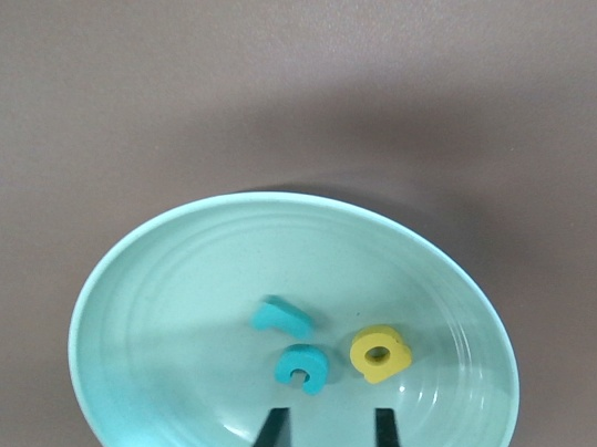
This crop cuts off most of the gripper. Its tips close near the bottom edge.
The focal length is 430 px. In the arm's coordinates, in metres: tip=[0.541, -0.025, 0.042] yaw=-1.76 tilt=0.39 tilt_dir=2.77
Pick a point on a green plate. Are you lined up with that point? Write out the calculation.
Green plate: pixel (112, 288)
Where the gripper would land: (342, 358)
Gap right in the image ≈ -0.093 m
Gap up in the image ≈ 0.045 m
Image right, in the arm's axes = (cos(yaw), sin(yaw)) = (cos(-1.76), sin(-1.76)) = (-0.188, -0.982)
Image up, in the arm's axes = (-sin(yaw), cos(yaw)) = (0.982, -0.188)
Move = gap right × image right + gap up × image up = -0.093 × (-0.188, -0.982) + 0.045 × (0.982, -0.188) = (0.062, 0.083) m
Target = tip + move = (0.541, -0.025) + (0.062, 0.083) = (0.603, 0.058) m
Length of the move = √(0.062² + 0.083²) = 0.104 m
Lined up (within 0.02 m)? 0.104 ≥ 0.02, so no
